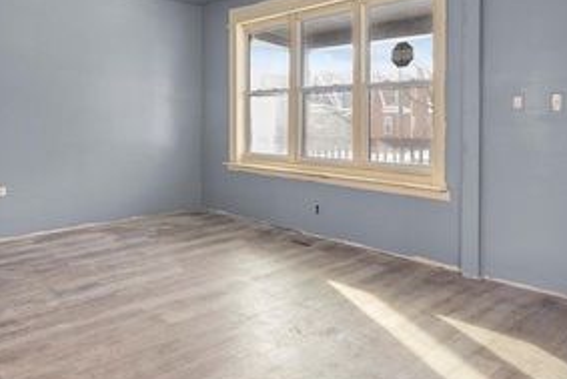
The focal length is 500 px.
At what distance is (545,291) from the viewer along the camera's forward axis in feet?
12.3

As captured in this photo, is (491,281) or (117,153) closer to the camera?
(491,281)

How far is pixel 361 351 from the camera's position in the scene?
281 cm

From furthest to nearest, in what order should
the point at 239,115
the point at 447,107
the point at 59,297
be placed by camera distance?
the point at 239,115 → the point at 447,107 → the point at 59,297

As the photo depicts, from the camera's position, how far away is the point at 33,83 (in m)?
5.10

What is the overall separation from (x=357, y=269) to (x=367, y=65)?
6.39 ft

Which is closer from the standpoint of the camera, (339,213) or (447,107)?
(447,107)

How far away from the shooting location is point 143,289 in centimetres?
369

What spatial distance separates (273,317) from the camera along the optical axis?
3.24 metres

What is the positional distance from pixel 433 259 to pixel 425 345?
1599 millimetres

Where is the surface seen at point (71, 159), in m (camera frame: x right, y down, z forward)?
(-2.35, -0.36, 5.50)

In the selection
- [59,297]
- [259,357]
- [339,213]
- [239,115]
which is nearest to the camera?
[259,357]

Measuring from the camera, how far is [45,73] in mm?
5166

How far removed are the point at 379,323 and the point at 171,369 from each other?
1.27 metres

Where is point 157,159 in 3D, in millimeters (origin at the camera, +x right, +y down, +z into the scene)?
(-1588, -405, 6270)

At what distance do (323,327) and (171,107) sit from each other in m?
4.06

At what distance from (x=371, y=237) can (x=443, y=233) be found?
2.43 ft

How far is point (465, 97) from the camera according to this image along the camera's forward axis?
3.97 m

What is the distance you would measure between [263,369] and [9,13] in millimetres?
4370

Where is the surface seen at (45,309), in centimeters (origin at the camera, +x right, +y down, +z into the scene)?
(-154, 75, 332)

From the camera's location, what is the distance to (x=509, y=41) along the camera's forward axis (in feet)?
12.2

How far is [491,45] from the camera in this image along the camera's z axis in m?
3.81
